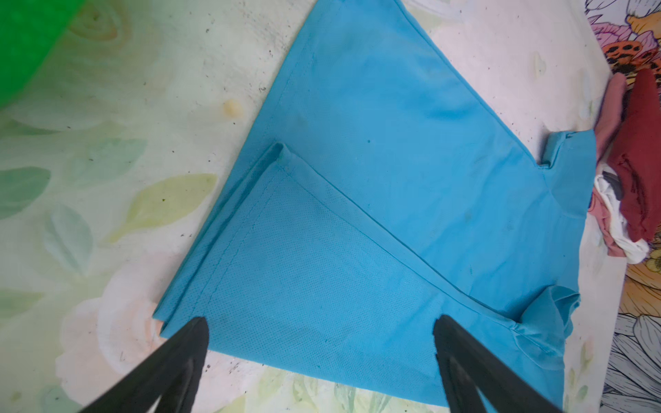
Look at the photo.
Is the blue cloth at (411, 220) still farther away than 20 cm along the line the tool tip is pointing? Nope.
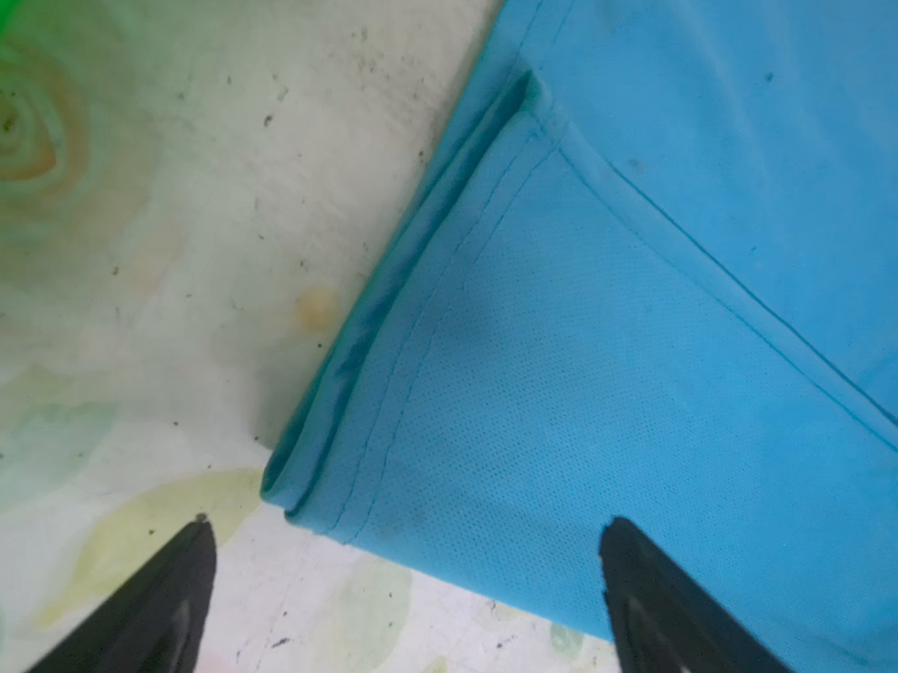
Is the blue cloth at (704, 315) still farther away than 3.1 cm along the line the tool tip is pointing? Yep.
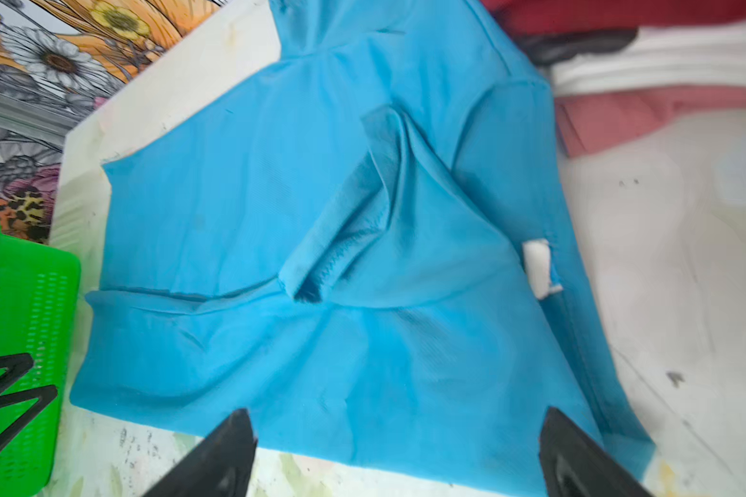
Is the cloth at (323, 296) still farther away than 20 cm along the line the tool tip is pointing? Nope.
